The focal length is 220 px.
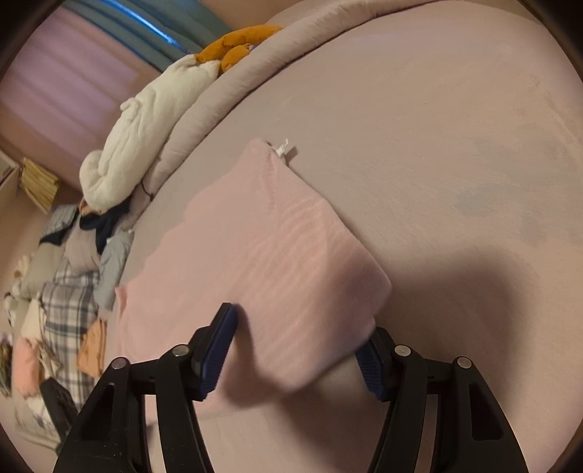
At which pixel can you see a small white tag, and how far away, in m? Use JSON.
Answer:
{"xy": [282, 147], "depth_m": 0.207}

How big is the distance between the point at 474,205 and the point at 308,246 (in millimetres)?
98

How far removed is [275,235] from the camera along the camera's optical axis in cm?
14.7

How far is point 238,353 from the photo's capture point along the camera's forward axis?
127 millimetres

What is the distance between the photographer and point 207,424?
0.125 m

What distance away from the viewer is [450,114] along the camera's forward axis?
0.363ft

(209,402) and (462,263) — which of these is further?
(209,402)

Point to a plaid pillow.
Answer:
[69,302]

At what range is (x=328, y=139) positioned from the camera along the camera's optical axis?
7.00 inches

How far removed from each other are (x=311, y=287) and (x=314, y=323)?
1.9 centimetres

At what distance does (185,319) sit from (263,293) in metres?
0.098

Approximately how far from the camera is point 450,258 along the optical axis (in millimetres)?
88

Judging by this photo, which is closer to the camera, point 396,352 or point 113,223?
point 396,352

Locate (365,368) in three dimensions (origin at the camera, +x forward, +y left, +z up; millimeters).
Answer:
(83, -32, -51)

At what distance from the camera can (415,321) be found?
0.089m

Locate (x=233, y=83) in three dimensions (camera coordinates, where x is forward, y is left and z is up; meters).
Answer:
(0.366, 0.122, 0.353)

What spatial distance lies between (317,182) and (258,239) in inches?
2.44

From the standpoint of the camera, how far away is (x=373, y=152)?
14.3 centimetres

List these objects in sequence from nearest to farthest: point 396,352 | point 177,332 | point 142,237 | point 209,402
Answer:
point 396,352, point 209,402, point 177,332, point 142,237
